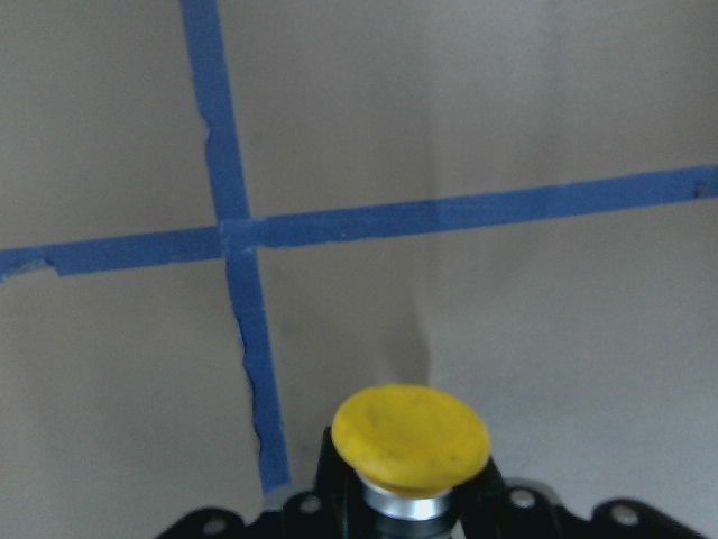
Estimate the distance that separates point <305, 298> and point <278, 166>. Use cm. A rough figure will do. 4 centimeters
Tell me the distance from the camera to point <203, 172>. Use cm. A rough figure will do. 15 centimeters
In this picture, how far from the camera is point <278, 166> in cm? A rough figure will do. 15 centimeters
What distance separates point <185, 61> from the camera in cm? A rough figure will do. 14 centimeters
For this image, determine the depth of point <305, 298>. Use cm. A rough figure will do. 16 centimeters
Taking depth into account, what's the distance between point <185, 61> and point <203, 172> in cm? A rough figure will do. 3 centimeters
